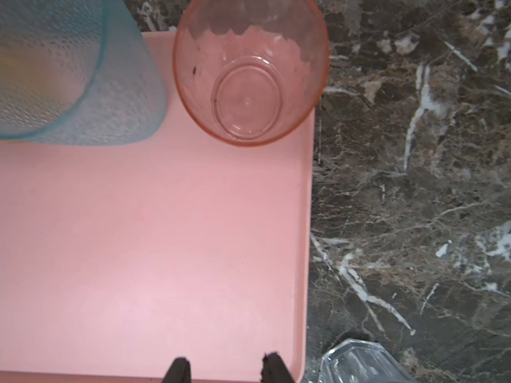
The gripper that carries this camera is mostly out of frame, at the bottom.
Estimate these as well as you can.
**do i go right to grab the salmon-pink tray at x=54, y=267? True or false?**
false

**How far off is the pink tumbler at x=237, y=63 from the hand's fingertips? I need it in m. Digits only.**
0.186

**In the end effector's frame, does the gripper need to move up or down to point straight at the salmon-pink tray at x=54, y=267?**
down

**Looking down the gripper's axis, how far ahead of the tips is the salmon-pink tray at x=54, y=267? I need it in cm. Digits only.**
12.8

